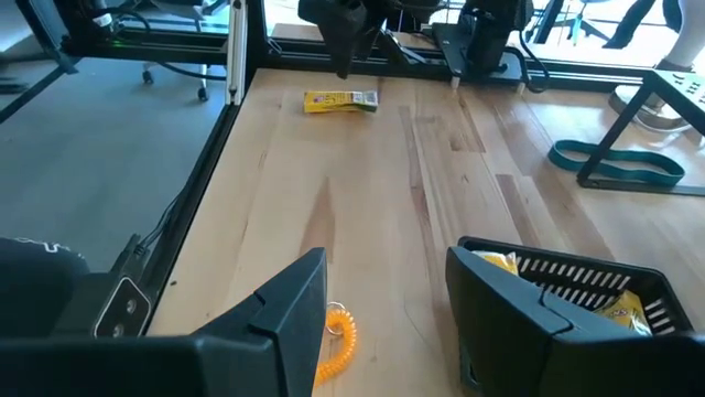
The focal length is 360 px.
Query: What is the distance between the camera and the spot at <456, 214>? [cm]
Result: approx. 36.7 cm
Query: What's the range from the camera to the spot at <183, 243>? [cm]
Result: approx. 31.8 cm
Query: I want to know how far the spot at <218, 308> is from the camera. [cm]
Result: approx. 27.6 cm
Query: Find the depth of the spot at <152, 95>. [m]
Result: approx. 1.926 m
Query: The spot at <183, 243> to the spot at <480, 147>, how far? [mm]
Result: approx. 357 mm
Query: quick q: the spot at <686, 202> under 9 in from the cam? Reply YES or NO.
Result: NO
